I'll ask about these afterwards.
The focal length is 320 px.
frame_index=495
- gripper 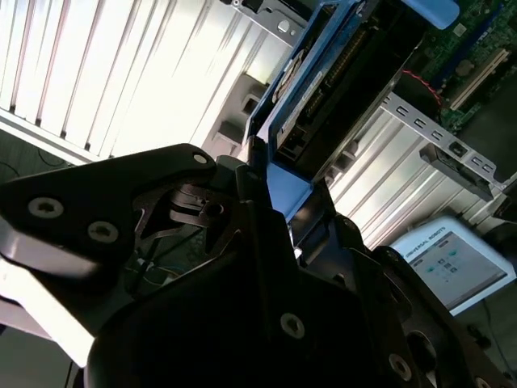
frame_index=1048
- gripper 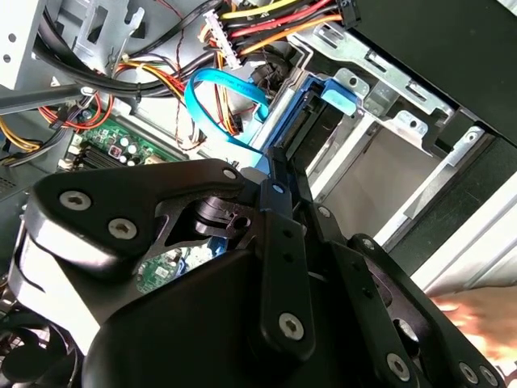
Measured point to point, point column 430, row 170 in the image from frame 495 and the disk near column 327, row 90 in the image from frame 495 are 46 cm apart.
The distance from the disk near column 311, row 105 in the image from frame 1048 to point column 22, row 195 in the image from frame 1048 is 30 cm.
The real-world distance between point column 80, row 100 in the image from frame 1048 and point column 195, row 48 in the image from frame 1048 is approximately 11 cm.
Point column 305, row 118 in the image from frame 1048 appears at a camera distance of 16 cm.
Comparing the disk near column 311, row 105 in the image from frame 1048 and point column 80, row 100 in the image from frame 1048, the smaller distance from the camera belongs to the disk near column 311, row 105 in the image from frame 1048.
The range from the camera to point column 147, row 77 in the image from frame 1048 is 28 cm.
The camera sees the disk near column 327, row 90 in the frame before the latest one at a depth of 13 cm.
